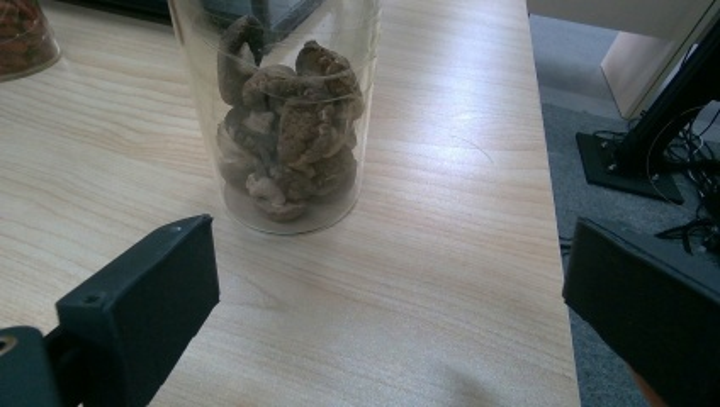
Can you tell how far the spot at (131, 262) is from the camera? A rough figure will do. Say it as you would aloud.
sixty-six millimetres

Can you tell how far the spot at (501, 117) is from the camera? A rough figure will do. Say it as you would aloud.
two hundred twenty-nine millimetres

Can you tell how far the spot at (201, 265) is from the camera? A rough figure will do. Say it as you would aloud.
eighty millimetres

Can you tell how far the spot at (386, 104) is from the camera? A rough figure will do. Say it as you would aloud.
two hundred thirty millimetres

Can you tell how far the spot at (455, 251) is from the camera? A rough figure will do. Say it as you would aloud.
one hundred fifty-three millimetres

